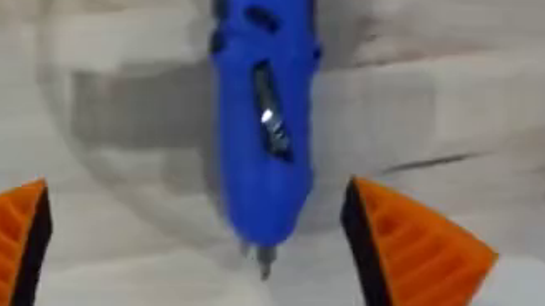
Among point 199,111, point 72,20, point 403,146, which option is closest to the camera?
point 72,20

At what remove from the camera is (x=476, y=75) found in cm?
34.6

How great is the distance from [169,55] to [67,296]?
0.154 metres

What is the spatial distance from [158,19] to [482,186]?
20.6 cm

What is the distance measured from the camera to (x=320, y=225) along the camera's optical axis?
1.168 ft

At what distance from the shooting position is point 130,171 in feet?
1.078

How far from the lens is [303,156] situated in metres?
0.303

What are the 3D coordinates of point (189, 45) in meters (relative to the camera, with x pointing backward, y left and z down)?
(-0.316, 0.044, -0.056)

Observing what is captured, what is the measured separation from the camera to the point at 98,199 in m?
0.330

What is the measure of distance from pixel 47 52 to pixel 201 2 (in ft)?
0.276

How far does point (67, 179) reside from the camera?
32.4cm

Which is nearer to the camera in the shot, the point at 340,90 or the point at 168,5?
the point at 168,5

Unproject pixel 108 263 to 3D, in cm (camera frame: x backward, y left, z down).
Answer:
(-34.1, 9.5, 6.5)

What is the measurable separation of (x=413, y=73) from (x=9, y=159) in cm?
22.4

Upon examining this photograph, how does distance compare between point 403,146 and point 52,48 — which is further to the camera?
point 403,146

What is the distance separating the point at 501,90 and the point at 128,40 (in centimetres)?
20.3

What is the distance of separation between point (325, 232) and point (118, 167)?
12.5 centimetres

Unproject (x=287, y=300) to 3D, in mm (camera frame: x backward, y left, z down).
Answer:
(-366, -8, 89)

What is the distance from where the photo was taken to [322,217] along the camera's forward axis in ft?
1.163

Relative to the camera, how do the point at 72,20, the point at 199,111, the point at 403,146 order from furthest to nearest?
the point at 403,146, the point at 199,111, the point at 72,20

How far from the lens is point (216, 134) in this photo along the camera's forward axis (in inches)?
13.03

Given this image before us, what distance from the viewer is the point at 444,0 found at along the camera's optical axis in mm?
332

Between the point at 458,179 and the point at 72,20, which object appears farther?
the point at 458,179
